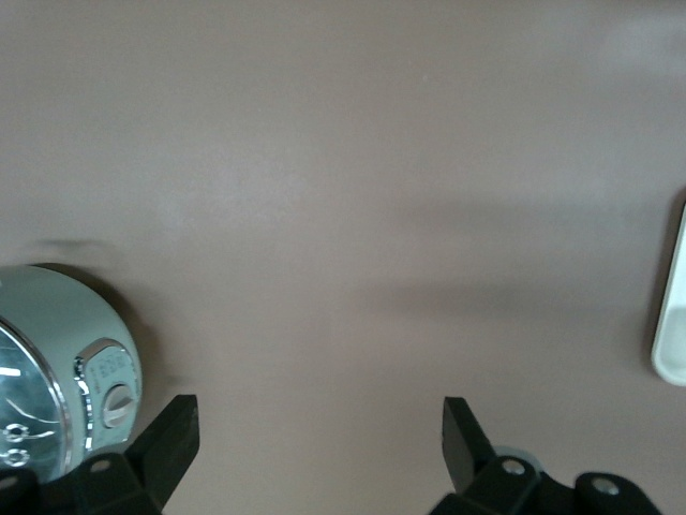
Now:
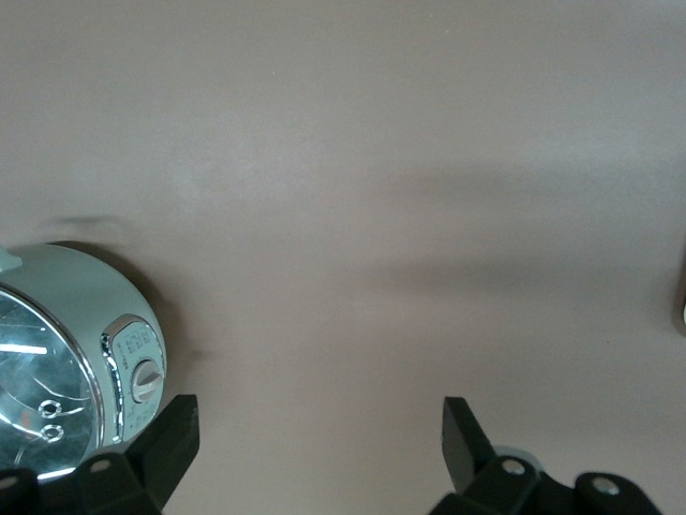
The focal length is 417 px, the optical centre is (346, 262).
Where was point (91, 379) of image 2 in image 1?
[61, 403]
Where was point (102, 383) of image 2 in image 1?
[72, 407]
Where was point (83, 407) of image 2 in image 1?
[53, 430]
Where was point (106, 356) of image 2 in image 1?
[78, 380]
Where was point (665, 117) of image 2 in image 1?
[629, 164]
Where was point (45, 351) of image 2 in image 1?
[18, 373]
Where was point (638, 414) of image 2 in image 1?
[609, 453]
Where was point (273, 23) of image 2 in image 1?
[261, 63]
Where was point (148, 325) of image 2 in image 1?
[124, 349]
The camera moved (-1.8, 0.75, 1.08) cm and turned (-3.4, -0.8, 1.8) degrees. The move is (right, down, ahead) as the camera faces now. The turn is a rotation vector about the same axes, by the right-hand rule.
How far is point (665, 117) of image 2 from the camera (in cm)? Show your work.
Same point in image 1: (629, 164)
Lens distortion: small
Without the rotation = (629, 164) rotated by (3.4, 0.8, -1.8) degrees = (639, 127)
Disparity in x = 639 - 665 = -26 px
Pixels from centre = 639 - 346 = 293 px
Depth = (focal length · move right - pixels from centre · move ahead) / disparity = (417 · (-1.8) - 293 · 1.08) / (-26) = (-750.6 - 316.44) / (-26) = -1067.04 / (-26) = 41.0 cm
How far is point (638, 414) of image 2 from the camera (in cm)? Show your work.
Same point in image 1: (609, 453)
Lens distortion: small
Without the rotation = (609, 453) rotated by (3.4, 0.8, -1.8) degrees = (616, 417)
Disparity in x = 616 - 638 = -22 px
Pixels from centre = 616 - 346 = 270 px
Depth = (focal length · move right - pixels from centre · move ahead) / disparity = (417 · (-1.8) - 270 · 1.08) / (-22) = (-750.6 - 291.6) / (-22) = -1042.2 / (-22) = 47.4 cm
